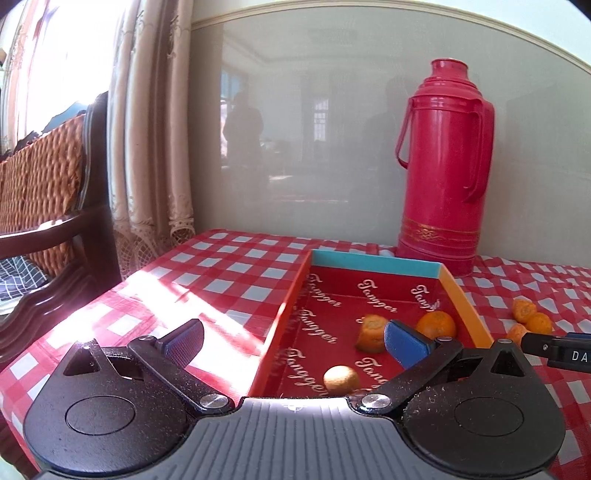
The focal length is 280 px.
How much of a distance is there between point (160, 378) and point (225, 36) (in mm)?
705

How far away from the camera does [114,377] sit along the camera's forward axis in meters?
0.061

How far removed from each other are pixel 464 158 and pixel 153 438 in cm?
43.1

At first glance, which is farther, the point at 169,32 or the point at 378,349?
the point at 169,32

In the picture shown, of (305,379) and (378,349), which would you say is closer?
(305,379)

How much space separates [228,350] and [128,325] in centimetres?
12.2

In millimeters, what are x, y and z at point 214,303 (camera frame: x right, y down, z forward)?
(-96, 58, 316)

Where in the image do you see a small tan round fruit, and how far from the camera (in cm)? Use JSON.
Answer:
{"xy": [341, 379], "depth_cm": 17.9}

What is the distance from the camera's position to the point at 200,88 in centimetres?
54.6

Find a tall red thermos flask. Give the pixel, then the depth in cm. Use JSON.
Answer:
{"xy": [443, 166], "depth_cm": 34.9}

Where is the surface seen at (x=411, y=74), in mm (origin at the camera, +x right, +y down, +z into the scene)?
(233, -361, 429)

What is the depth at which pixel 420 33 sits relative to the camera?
387 millimetres

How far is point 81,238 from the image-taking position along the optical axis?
0.527 metres

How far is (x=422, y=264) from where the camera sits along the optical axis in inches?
12.03

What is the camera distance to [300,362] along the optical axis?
0.745ft

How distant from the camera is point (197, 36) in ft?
1.640

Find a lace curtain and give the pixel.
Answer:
(147, 129)

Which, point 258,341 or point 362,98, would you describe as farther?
point 362,98

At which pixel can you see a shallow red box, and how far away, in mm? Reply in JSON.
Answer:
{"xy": [321, 332], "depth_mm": 269}

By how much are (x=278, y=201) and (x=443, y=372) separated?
54.7 cm

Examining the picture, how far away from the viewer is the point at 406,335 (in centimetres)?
11.3
